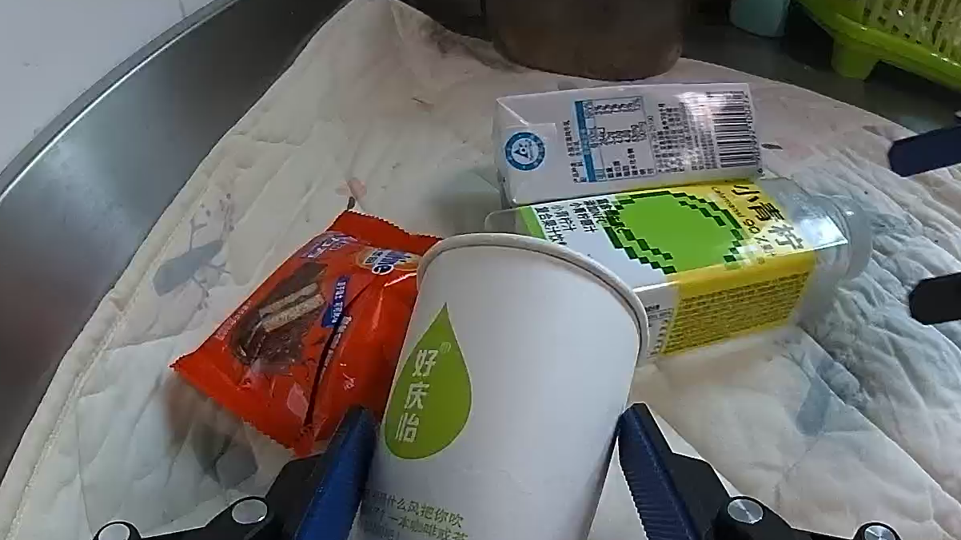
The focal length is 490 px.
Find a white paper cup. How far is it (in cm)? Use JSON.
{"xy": [526, 339], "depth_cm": 10.1}
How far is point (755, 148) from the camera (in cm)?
17.5
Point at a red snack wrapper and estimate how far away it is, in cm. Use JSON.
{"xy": [313, 346], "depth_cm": 15.6}
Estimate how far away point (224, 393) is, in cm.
14.9
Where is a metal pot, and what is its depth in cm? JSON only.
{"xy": [566, 7], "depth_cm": 28.9}
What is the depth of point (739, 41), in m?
0.42
